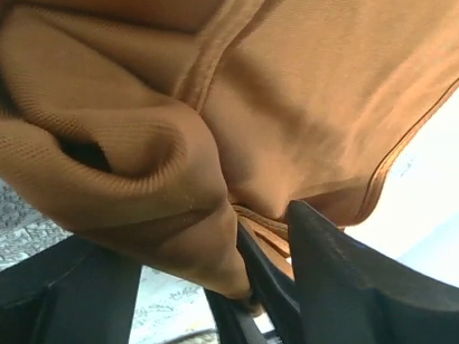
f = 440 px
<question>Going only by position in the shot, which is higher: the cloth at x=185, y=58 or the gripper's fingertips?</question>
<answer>The cloth at x=185, y=58.</answer>
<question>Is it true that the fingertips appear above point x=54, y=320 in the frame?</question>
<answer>Yes.</answer>
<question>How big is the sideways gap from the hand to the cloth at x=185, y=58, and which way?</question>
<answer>7 mm to the left.</answer>
